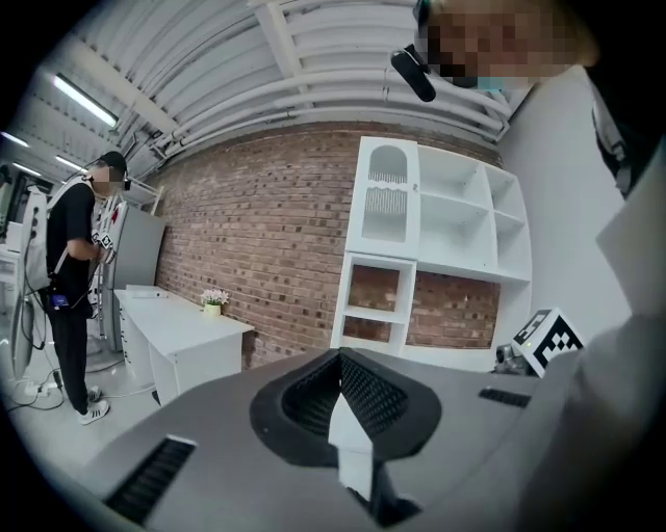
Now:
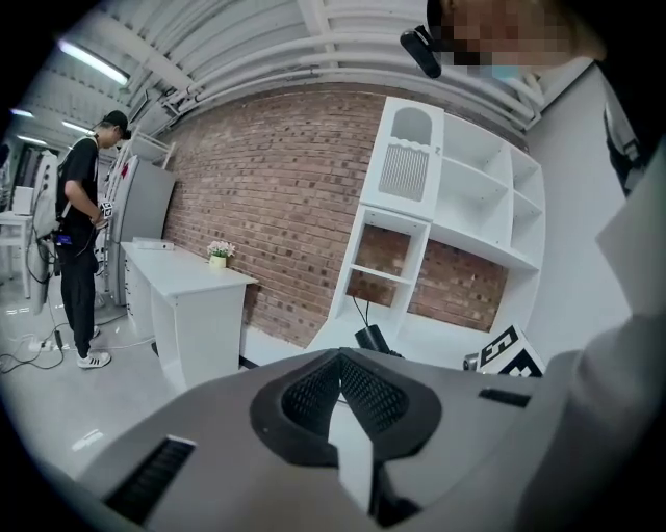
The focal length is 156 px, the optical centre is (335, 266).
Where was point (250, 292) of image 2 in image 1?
[247, 339]
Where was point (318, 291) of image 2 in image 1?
[315, 333]
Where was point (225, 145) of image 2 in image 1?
[211, 191]
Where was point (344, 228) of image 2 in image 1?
[334, 269]
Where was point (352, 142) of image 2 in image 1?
[333, 184]
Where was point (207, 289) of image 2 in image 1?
[205, 344]
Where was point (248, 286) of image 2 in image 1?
[244, 334]
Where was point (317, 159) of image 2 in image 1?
[301, 203]
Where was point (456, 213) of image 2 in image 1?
[440, 240]
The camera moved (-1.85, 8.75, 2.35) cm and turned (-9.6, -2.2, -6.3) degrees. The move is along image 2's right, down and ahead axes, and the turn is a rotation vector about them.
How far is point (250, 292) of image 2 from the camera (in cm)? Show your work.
In image 1: (247, 339)
Lens distortion: too large to triangulate
Depth by eye ≈ 102.9 cm
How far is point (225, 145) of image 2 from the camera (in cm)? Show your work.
In image 1: (211, 191)
Lens distortion: too large to triangulate
Depth by eye ≈ 105.5 cm
